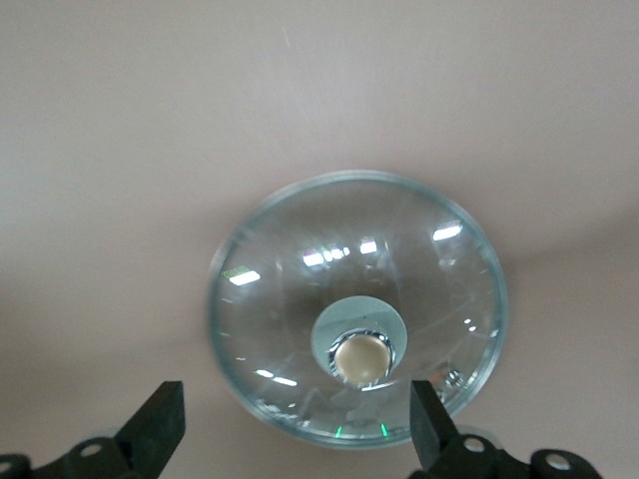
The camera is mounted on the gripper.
lid position in the image: 300,299
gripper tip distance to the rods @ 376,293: No rods in view
